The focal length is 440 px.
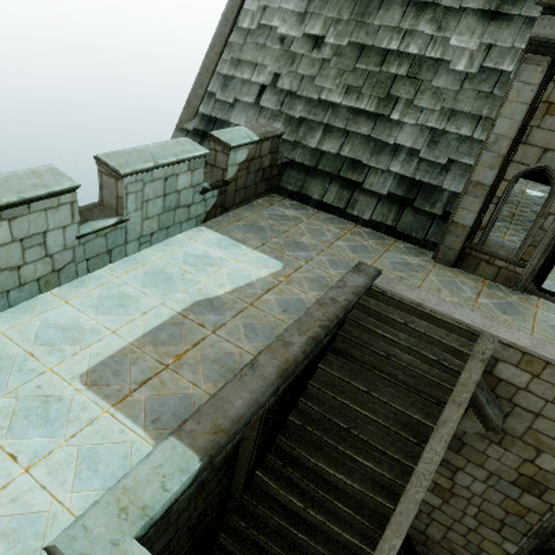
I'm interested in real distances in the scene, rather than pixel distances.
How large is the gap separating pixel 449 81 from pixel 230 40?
6530 mm

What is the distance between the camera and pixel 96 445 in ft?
15.2

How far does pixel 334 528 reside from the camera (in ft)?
23.4

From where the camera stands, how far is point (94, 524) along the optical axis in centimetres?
383

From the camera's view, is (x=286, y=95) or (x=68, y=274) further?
(x=286, y=95)

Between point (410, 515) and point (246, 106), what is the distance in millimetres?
11159

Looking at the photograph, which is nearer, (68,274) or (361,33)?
(68,274)

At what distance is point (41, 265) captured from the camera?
6.48 metres

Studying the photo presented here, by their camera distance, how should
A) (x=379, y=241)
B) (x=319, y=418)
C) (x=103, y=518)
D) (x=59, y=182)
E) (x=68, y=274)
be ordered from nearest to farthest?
(x=103, y=518) < (x=59, y=182) < (x=68, y=274) < (x=319, y=418) < (x=379, y=241)

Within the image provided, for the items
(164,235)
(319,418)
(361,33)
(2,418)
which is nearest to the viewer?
(2,418)

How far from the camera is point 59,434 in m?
4.63

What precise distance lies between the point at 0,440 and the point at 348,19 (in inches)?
504

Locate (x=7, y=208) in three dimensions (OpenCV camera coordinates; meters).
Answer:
(-3.67, -0.93, 5.69)

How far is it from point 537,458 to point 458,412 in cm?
235

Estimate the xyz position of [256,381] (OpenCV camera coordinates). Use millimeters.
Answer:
(-312, 1422, 5881)

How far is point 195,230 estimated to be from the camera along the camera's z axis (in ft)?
31.5

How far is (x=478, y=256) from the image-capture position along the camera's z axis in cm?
1006

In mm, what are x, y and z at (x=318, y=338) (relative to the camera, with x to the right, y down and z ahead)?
(606, 988, 6988)

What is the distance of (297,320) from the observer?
728 centimetres

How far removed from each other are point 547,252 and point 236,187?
668 cm

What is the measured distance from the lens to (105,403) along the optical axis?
5136 millimetres

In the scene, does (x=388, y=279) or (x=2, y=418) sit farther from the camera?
(x=388, y=279)

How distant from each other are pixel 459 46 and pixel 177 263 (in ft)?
28.8
